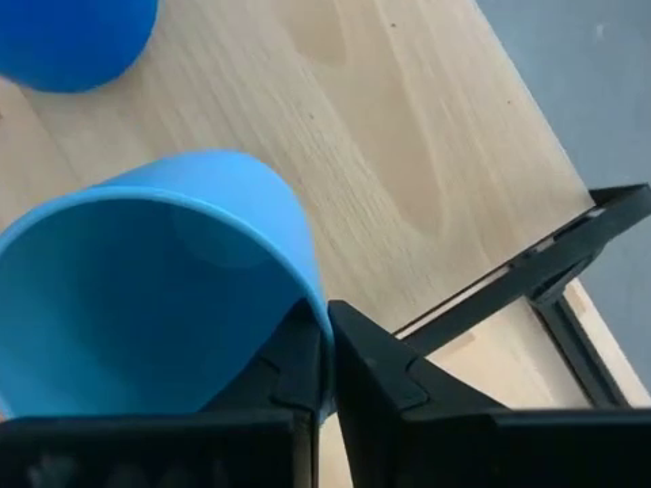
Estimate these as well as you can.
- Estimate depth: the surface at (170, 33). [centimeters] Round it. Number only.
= 19
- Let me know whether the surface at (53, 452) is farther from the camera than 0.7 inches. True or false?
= True
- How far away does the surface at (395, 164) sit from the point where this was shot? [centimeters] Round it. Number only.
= 21
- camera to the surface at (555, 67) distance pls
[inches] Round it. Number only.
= 47
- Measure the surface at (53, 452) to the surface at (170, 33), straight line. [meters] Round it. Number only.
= 0.20
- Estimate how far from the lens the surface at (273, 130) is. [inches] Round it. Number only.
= 8
